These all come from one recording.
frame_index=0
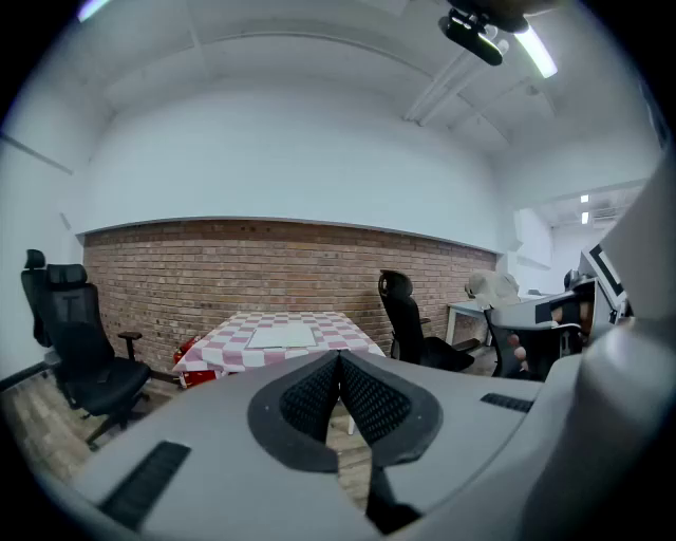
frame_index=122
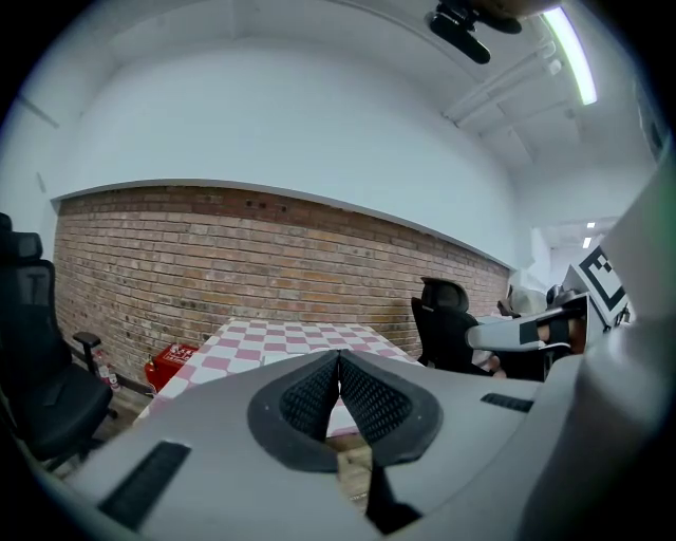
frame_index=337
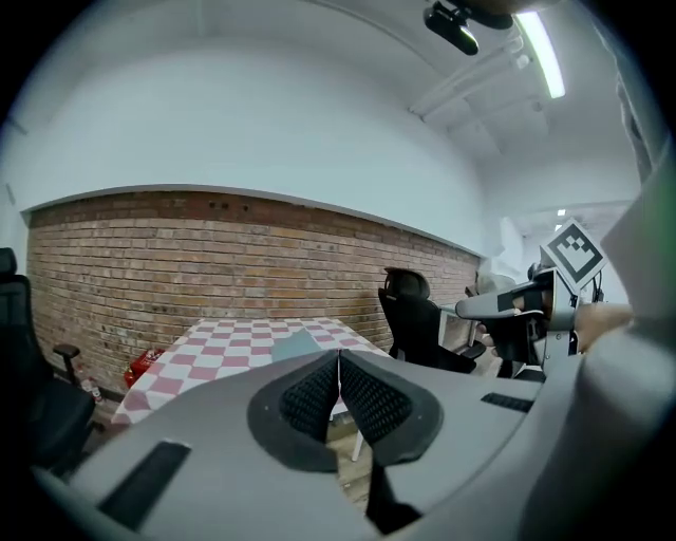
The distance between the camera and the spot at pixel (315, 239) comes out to 37.6 in.
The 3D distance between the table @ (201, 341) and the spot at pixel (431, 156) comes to 87.6 in.
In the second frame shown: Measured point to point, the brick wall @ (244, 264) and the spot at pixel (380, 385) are 34.1 in apart.
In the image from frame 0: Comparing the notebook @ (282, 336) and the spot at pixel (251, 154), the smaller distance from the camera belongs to the notebook @ (282, 336).
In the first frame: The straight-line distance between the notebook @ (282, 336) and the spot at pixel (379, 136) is 69.4 in.
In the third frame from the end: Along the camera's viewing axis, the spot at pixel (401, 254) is 54.9 in out.
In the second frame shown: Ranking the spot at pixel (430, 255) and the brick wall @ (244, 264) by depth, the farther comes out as the spot at pixel (430, 255).
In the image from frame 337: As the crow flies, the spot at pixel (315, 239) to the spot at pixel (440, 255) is 54.2 in.
